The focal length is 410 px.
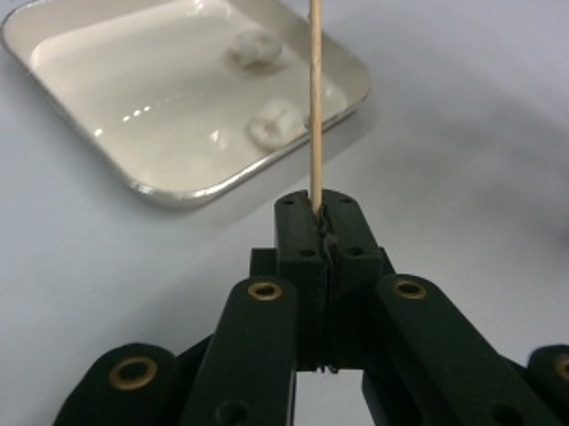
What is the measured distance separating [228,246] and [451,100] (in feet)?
0.594

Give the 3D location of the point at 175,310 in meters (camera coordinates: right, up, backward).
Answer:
(-0.041, -0.037, -0.152)

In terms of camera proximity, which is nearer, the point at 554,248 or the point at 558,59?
the point at 554,248

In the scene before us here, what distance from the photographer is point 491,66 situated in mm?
296

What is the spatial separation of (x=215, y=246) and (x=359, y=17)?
0.220m

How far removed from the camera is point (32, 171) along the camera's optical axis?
17.3cm

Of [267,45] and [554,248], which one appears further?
[267,45]

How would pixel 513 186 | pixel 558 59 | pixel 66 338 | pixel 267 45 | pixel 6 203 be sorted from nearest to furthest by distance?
pixel 66 338 → pixel 6 203 → pixel 513 186 → pixel 267 45 → pixel 558 59

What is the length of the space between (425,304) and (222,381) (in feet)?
0.121

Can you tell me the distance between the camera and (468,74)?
0.284 meters

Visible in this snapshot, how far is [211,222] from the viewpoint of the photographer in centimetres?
17.7

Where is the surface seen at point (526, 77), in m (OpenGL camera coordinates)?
(0.175, 0.098, -0.298)

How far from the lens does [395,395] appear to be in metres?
0.068

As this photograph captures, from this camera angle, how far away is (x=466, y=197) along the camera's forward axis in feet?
0.710

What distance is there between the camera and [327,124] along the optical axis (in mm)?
215

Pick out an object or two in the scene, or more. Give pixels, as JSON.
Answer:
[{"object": "thin wooden skewer", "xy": [312, 91]}]

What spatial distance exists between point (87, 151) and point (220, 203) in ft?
0.218

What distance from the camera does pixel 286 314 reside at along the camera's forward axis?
0.067m
